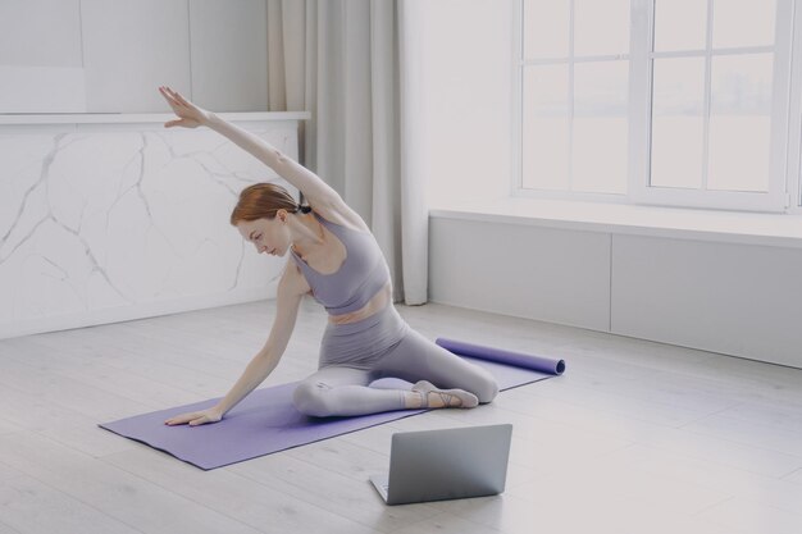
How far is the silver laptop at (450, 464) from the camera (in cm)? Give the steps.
Opposite edges: (370, 479), (507, 467)
Actual size ≈ 31.2 cm
Size in the image = √((507 − 370)² + (479 − 467)²) = 138 px
Focal length ≈ 1090 px
Depth = focal length × actual size / size in the image = 1090 × 31.2 / 138 = 246.4 cm
